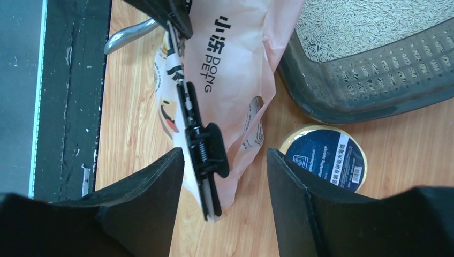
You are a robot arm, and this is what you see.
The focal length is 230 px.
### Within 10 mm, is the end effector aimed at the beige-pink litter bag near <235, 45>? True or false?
false

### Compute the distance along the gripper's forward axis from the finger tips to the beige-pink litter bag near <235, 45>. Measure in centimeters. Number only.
9.6

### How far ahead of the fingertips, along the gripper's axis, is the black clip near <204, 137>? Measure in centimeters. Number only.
1.5

